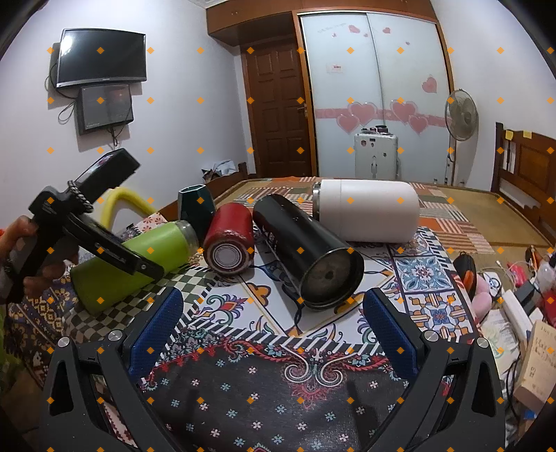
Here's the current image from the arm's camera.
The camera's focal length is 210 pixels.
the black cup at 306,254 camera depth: 0.5 ft
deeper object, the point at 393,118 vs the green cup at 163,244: The point at 393,118
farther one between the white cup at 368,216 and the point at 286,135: The point at 286,135
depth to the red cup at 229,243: 0.7 ft
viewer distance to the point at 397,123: 5.2 ft
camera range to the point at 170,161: 5.0 ft
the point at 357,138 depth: 5.0 ft
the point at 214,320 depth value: 0.6 ft
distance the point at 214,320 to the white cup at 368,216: 0.7 ft
